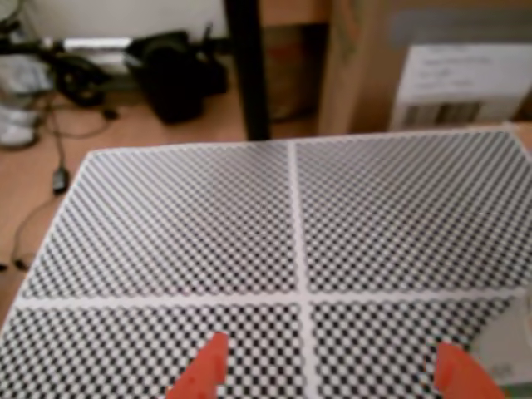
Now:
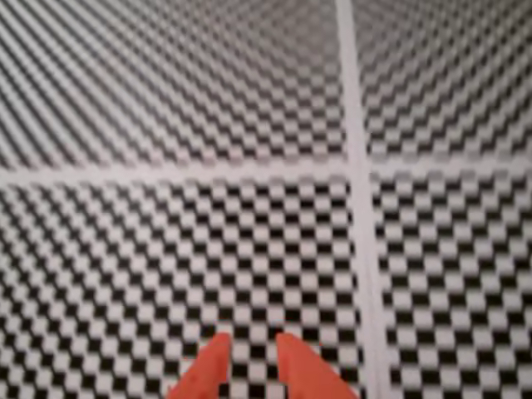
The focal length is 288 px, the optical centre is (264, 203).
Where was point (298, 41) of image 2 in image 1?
[273, 227]
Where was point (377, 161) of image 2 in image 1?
[313, 293]
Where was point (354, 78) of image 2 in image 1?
[301, 248]
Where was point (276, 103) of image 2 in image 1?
[263, 261]
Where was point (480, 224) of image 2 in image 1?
[361, 327]
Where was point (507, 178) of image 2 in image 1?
[374, 302]
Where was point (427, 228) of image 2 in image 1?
[336, 329]
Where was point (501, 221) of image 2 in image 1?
[371, 325]
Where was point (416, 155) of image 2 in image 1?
[331, 290]
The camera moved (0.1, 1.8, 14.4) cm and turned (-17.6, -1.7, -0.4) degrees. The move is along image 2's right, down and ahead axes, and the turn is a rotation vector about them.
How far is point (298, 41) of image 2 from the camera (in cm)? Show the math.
Match in image 1: (273, 227)
Lens distortion: small
Corrected for the turn = (273, 227) rotated by (17.6, 1.7, 0.4) degrees = (282, 137)
Disparity in y = 137 − 41 = 96 px
Pixels from centre = 137 − 203 = -66 px
Depth = (focal length × move down − pixels from centre × move ahead) ÷ disparity = (288 × 1.8 − (-66) × 14.4) ÷ 96 = (518.4 − (-950.4)) ÷ 96 = 1468.8 ÷ 96 = 15.3 cm
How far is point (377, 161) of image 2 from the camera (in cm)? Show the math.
Match in image 1: (313, 293)
Lens distortion: small
Corrected for the turn = (313, 293) rotated by (17.6, 1.7, 0.4) degrees = (319, 202)
Disparity in x = 319 − 377 = -58 px
Pixels from centre = 319 − 264 = 55 px
Depth = (focal length × move right − pixels from centre × move ahead) ÷ disparity = (288 × 0.1 − 55 × 14.4) ÷ (-58) = (28.8 − 792) ÷ (-58) = -763.2 ÷ (-58) = 13.2 cm
